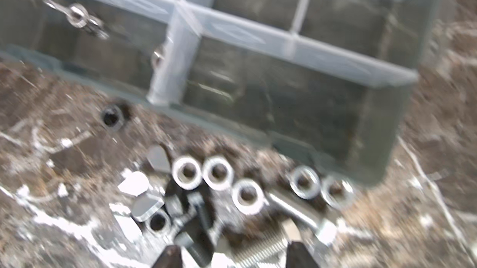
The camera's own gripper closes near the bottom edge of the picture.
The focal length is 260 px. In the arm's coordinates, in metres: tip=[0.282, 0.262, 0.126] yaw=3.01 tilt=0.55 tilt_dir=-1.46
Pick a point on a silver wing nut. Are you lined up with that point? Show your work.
Silver wing nut: pixel (77, 17)
Going straight down, the gripper lands at: (252, 190)
Error right in the picture ≈ -0.144 m
Error up in the picture ≈ 0.132 m
Picture right, in the arm's axes = (cos(yaw), sin(yaw)) = (cos(3.01), sin(3.01)) = (-0.991, 0.131)
Picture up, in the arm's axes = (-sin(yaw), cos(yaw)) = (-0.131, -0.991)
Move = error right × picture right + error up × picture up = -0.144 × (-0.991, 0.131) + 0.132 × (-0.131, -0.991) = (0.125, -0.150) m
New position = tip + move = (0.282, 0.262) + (0.125, -0.150) = (0.407, 0.112) m
Distance to move = √(0.125² + (-0.150)²) = 0.195 m
Lined up (within 0.02 m)? 0.195 ≥ 0.02, so no
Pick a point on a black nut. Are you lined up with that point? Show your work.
Black nut: pixel (111, 116)
Going straight down, the gripper lands at: (252, 190)
Error right in the picture ≈ -0.119 m
Error up in the picture ≈ 0.055 m
Picture right, in the arm's axes = (cos(yaw), sin(yaw)) = (cos(3.01), sin(3.01)) = (-0.991, 0.131)
Picture up, in the arm's axes = (-sin(yaw), cos(yaw)) = (-0.131, -0.991)
Move = error right × picture right + error up × picture up = -0.119 × (-0.991, 0.131) + 0.055 × (-0.131, -0.991) = (0.111, -0.070) m
New position = tip + move = (0.282, 0.262) + (0.111, -0.070) = (0.393, 0.192) m
Distance to move = √(0.111² + (-0.070)²) = 0.131 m
Lined up (within 0.02 m)? 0.131 ≥ 0.02, so no
